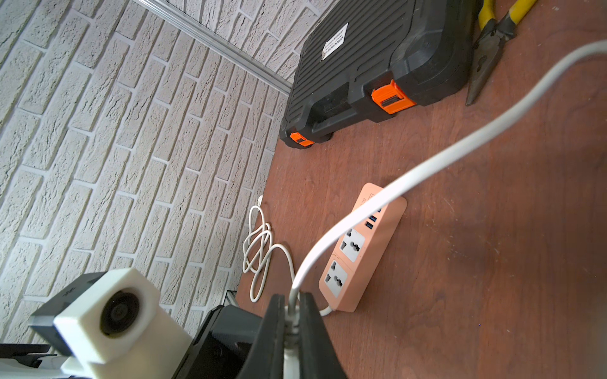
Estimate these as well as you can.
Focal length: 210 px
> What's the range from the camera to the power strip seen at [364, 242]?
26.1 cm
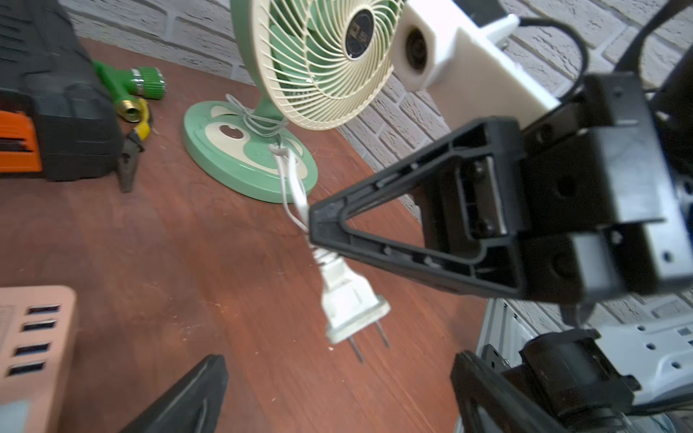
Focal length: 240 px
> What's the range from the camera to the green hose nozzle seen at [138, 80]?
32.0 cm
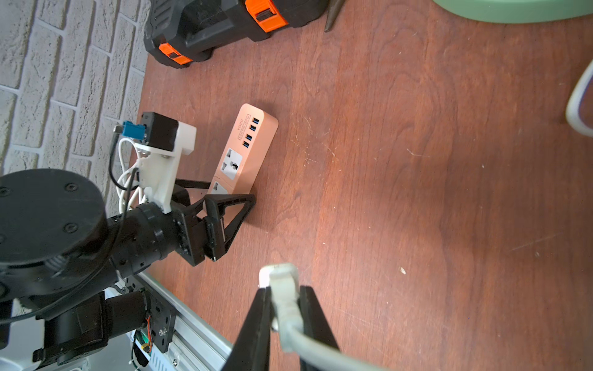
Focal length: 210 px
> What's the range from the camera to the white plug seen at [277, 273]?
9.2 cm
